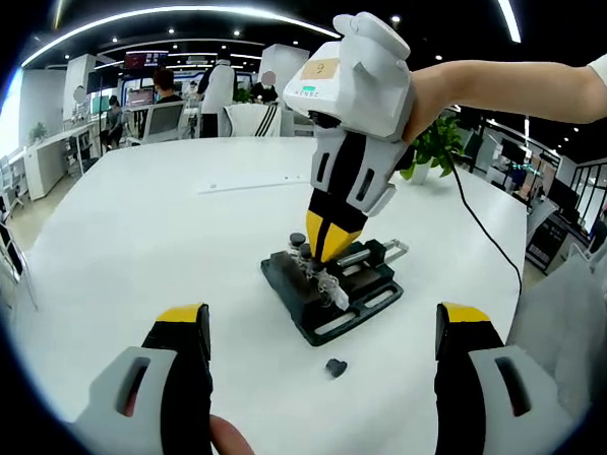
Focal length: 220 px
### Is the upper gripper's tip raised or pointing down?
Pointing down

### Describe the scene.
A hand holds a white and black gripper with yellow tips over a dark metal device on a white table. A small dark piece lies on the table nearby, and another gripper's jaws frame the bottom of the view. Behind is an open office with people, desks, plants and bright ceiling lights.

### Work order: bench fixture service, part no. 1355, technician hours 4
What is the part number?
1355

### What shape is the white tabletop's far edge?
It looks curved and rounded in this wide-angle view.

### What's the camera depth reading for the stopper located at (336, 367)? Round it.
It's about 17 centimeters away.

